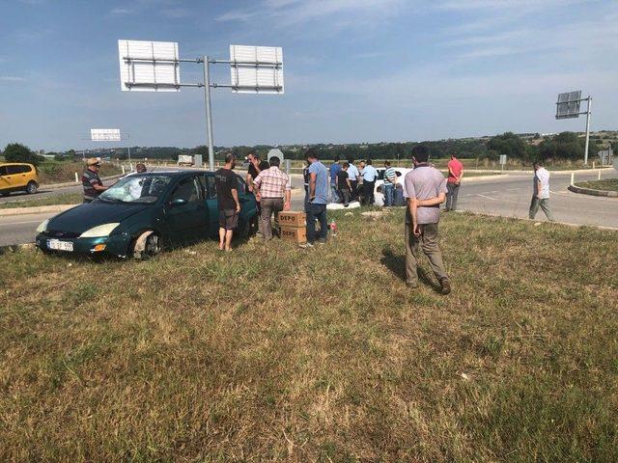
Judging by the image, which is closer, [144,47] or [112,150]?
[144,47]

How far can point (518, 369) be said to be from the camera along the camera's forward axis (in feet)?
11.3

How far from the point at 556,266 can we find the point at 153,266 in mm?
5915

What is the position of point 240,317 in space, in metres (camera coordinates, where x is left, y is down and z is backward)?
(0.71, 0.90, -4.60)

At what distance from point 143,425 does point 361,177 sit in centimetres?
1330

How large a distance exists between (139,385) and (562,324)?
3851 millimetres

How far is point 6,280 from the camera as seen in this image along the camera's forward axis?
236 inches

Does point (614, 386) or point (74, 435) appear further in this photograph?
point (614, 386)

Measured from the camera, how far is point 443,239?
8.43 meters

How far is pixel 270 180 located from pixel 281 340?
4.94m

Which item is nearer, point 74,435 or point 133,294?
point 74,435

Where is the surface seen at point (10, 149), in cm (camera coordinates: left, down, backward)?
(2680, -732, -3972)

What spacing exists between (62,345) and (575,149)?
64.3 metres

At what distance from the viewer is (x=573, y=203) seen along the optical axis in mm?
16688

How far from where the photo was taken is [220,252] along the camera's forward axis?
303 inches

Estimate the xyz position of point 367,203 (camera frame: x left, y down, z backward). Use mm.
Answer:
(-1983, -967, -15031)

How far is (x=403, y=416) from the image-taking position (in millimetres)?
2885

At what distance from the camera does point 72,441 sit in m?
2.60

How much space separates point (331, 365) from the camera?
11.6 ft

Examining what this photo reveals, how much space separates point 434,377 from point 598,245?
5757mm

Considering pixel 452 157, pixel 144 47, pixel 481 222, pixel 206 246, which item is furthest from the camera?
pixel 144 47

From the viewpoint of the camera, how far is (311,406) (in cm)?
300

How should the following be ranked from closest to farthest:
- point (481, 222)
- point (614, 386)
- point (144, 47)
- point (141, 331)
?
point (614, 386) → point (141, 331) → point (481, 222) → point (144, 47)
